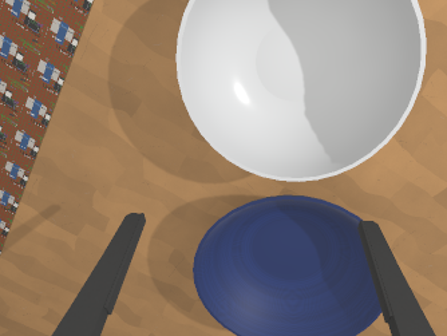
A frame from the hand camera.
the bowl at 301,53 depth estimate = 9.5 in
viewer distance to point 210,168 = 12.0 in
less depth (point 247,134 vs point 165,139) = point 247,134
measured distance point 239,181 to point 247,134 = 2.6 in
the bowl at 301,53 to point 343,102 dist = 2.1 in
